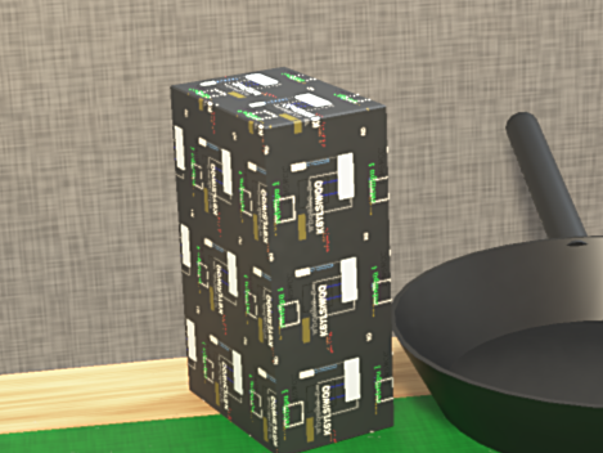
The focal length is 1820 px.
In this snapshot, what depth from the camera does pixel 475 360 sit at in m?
0.975

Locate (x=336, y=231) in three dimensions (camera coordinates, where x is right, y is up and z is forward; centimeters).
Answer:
(1.6, -0.2, 86.2)

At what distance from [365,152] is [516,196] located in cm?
38.8

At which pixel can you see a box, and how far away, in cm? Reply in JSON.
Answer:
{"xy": [286, 255], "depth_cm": 85.1}

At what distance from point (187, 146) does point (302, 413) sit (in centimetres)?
14.4

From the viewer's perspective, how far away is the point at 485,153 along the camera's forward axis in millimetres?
1216

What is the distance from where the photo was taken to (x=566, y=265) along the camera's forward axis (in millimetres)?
1030

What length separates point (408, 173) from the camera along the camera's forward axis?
1211 millimetres

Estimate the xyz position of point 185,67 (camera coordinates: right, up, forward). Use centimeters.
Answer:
(-7.4, 10.1, 116.5)

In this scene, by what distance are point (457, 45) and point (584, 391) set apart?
331 millimetres

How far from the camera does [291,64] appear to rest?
3.857 ft

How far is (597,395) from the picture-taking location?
36.47 inches

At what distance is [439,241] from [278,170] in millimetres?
408

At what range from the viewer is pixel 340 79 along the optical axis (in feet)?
3.884

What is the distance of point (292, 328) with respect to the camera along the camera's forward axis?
0.864 m
